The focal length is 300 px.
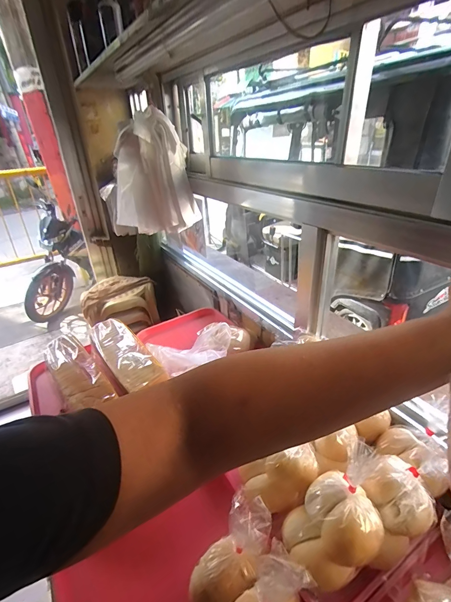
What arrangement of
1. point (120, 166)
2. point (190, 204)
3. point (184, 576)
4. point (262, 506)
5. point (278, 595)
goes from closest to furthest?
point (278, 595) → point (262, 506) → point (184, 576) → point (120, 166) → point (190, 204)

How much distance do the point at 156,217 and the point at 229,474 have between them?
2.630 ft

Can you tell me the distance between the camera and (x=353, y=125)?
531mm

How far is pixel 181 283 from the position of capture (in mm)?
1384

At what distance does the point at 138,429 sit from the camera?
0.19 meters

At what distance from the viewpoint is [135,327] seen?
134.8cm

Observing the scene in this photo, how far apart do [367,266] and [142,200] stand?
132.7cm

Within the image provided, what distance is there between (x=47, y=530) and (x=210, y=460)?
98 mm

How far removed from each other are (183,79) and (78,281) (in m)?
2.15

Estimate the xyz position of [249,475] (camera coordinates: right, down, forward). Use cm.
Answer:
(4.2, 30.7, 53.1)

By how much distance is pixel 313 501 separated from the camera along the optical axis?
0.42 m

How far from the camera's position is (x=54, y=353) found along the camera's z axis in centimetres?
78.0

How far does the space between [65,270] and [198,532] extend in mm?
2414

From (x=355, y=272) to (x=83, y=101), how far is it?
1.60 m

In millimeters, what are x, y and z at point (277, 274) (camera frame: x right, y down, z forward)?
(462, -236, 2684)

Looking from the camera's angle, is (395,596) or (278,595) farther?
(395,596)

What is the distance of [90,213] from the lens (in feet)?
5.33

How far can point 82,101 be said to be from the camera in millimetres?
1206

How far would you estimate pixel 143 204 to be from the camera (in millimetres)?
1005

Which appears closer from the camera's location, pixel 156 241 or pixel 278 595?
pixel 278 595

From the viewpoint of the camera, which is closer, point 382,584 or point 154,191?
point 382,584

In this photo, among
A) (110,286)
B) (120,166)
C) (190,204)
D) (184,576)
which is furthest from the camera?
(110,286)

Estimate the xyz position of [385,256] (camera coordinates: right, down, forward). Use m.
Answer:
(0.859, -0.242, 1.631)
